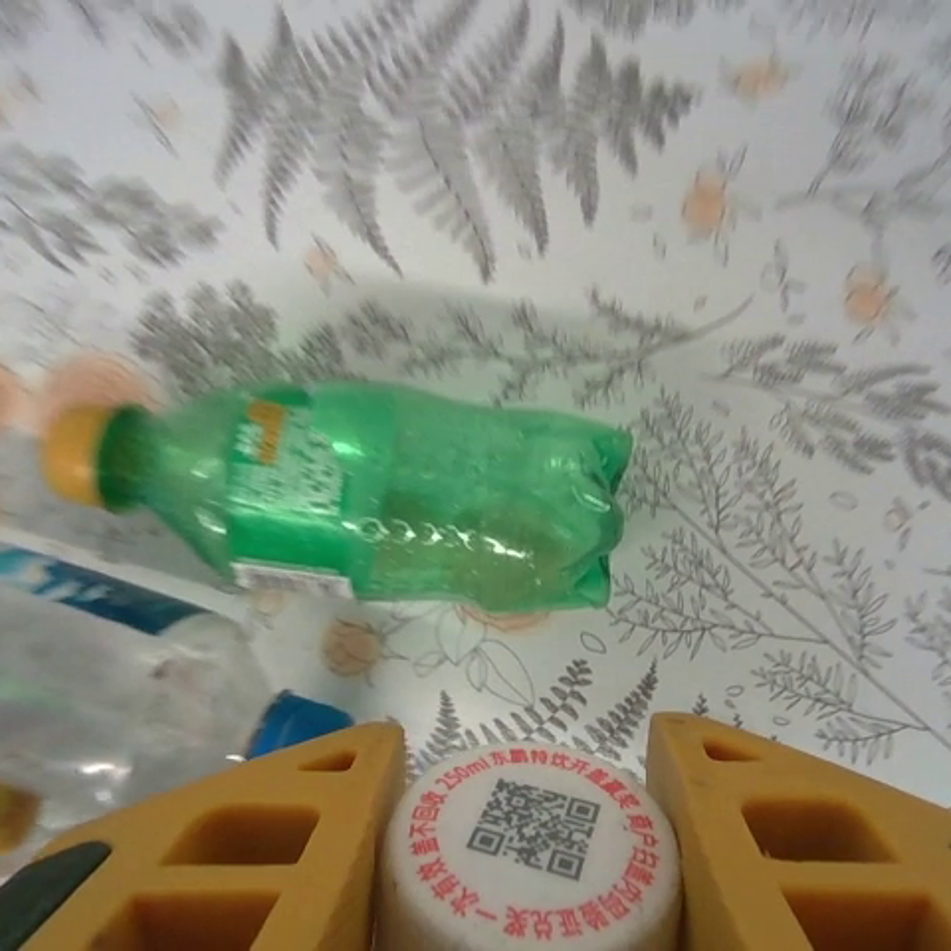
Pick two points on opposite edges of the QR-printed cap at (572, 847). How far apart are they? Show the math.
Real span ≈ 2.4 cm
Opposite edges: (385, 847), (676, 847)
Span in the image = 676 − 385 = 291 px
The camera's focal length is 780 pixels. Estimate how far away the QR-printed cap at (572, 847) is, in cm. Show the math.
Distance from the camera = focal length × real span ÷ span in the image = 780 × 2.4 ÷ 291 = 6.4 cm
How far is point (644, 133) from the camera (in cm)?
24.8
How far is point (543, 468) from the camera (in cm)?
19.7
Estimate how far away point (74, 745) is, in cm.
20.8
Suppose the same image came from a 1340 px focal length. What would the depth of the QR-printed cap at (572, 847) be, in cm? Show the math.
Distance from the camera = focal length × real span ÷ span in the image = 1340 × 2.4 ÷ 291 = 11.1 cm
